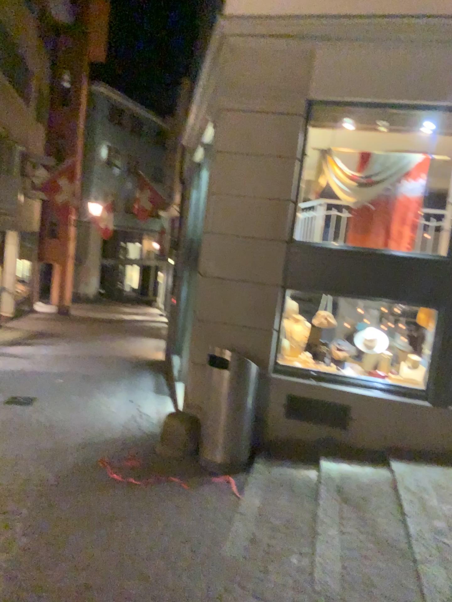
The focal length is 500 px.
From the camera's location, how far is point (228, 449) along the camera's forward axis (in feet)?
15.5

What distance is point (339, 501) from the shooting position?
13.2 feet

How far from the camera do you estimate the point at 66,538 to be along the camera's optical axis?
3354 millimetres

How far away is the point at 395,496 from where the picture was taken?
411 cm

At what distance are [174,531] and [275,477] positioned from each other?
135 cm

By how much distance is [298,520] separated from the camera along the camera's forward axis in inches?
146

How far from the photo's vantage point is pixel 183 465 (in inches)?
186

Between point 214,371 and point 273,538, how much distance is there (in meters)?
1.77

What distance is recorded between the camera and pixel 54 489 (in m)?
4.12

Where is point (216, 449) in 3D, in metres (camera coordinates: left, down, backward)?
(0.08, 1.47, -4.74)

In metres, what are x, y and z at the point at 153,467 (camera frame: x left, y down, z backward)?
(0.67, 1.61, -4.64)

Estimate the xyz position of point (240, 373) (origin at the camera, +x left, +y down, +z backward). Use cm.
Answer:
(-14, 76, -476)

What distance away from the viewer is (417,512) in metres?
3.77

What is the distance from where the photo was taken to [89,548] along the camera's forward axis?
10.6 ft
